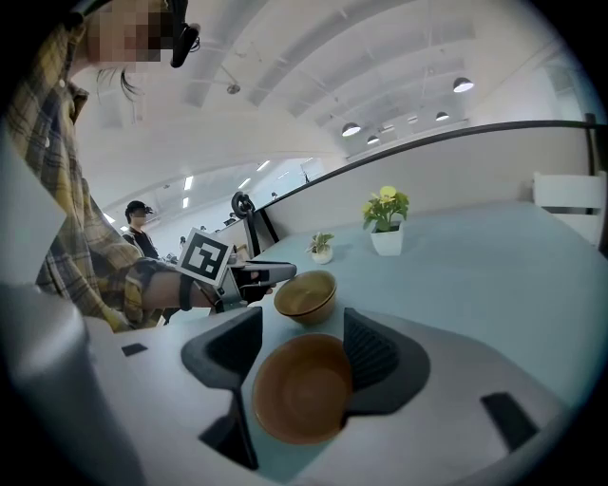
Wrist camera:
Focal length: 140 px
Q1. How far away from the viewer does the olive bowl at (307, 294) sit? A rough figure will do.
A1. 0.3 m, roughly.

Q2. Find the distance between the olive bowl at (307, 294) and the point at (251, 120). A rough figure will do.
A2. Around 4.2 m, point to point.

Q3. The point at (194, 243) or the point at (398, 129), which one's closer?
A3. Looks like the point at (194, 243).

